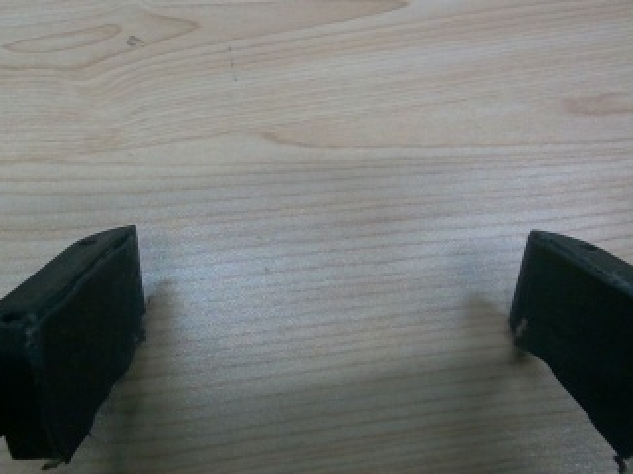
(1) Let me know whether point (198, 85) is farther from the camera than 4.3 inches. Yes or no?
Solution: yes
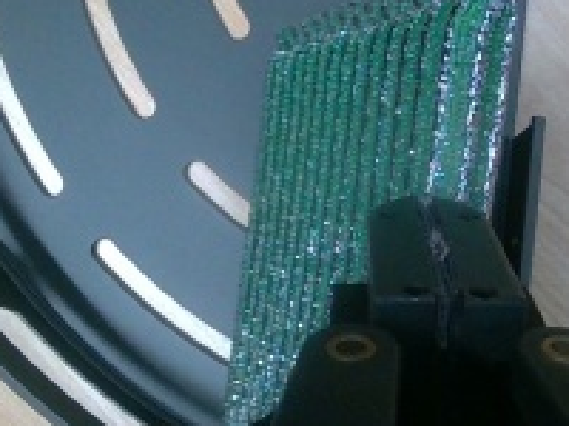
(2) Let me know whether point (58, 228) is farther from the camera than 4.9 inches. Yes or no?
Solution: yes
